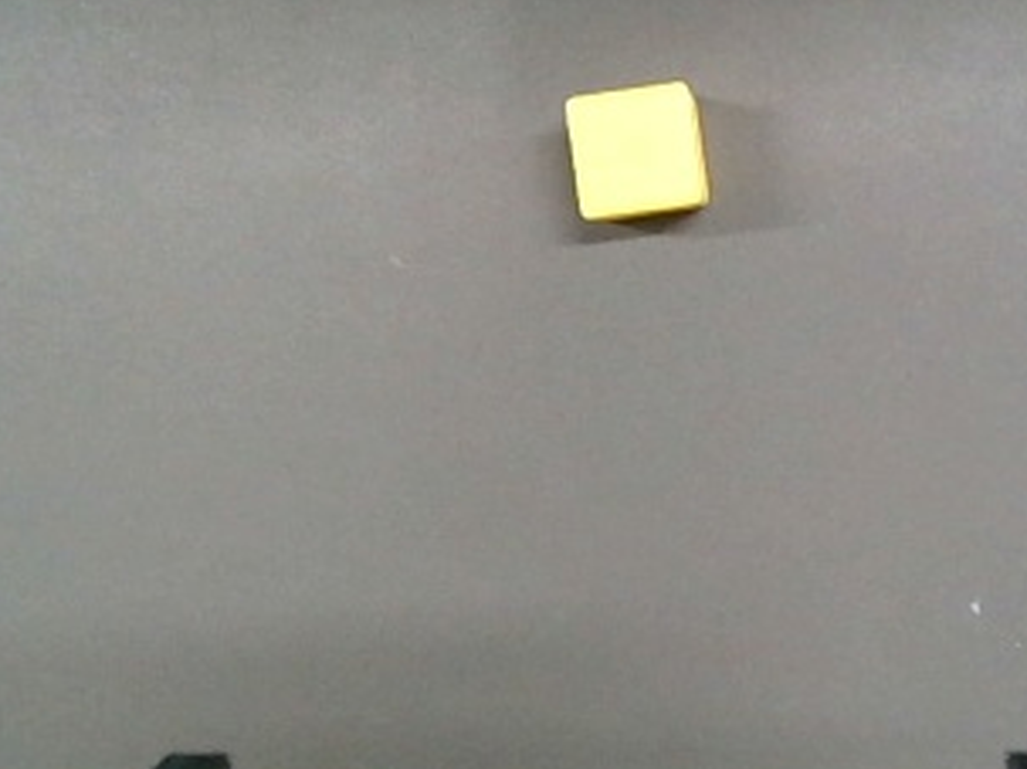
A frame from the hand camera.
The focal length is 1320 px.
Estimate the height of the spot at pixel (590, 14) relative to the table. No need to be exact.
around 0 centimeters
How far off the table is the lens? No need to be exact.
around 58 centimeters
